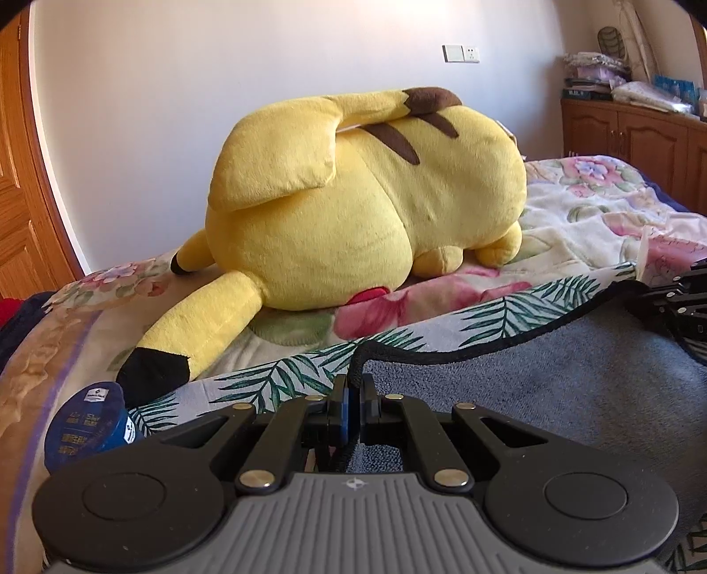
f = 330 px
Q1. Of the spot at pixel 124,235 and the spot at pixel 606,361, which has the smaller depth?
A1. The spot at pixel 606,361

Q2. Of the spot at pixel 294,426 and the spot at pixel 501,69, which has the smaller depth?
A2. The spot at pixel 294,426

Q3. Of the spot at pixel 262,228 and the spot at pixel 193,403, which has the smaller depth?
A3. The spot at pixel 193,403

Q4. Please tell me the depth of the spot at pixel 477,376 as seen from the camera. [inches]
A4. Roughly 7.5 inches

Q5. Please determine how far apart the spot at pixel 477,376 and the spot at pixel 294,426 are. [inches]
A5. Roughly 5.6 inches

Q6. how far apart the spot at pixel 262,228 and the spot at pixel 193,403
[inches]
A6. Roughly 6.1 inches

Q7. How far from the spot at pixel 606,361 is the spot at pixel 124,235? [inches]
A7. Roughly 62.2 inches

